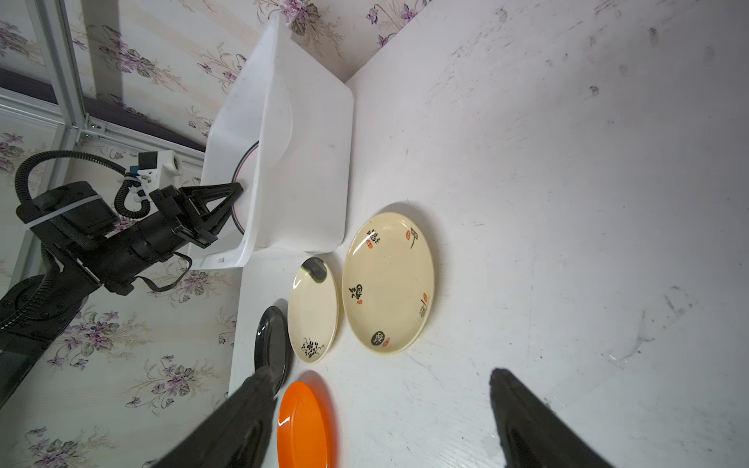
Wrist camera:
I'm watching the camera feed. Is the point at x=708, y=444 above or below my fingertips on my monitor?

Below.

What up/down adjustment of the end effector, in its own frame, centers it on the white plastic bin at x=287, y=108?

0.070 meters up.

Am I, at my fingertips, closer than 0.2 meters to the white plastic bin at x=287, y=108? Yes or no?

No.

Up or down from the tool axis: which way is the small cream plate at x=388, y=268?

Down.

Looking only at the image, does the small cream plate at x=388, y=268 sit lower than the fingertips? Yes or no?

No.

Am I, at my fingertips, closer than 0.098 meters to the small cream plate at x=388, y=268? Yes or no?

No.

